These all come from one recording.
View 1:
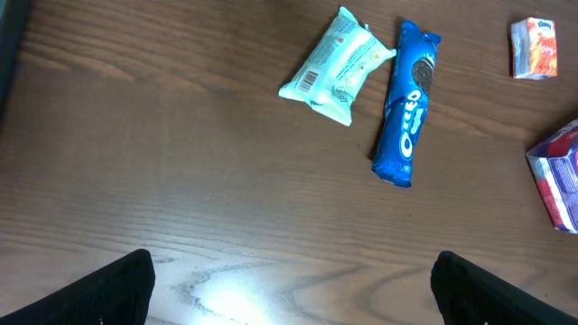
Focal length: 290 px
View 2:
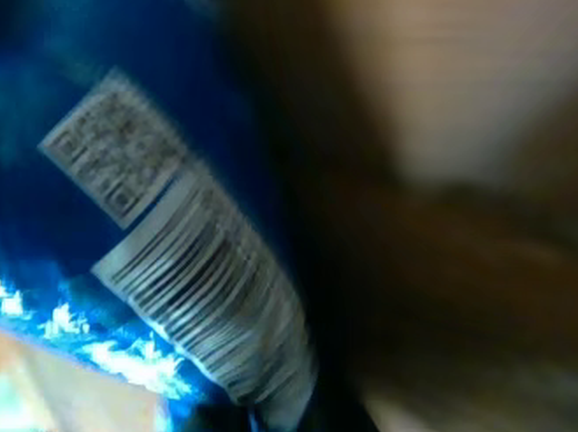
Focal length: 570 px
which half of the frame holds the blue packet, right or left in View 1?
Right

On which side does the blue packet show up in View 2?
Left

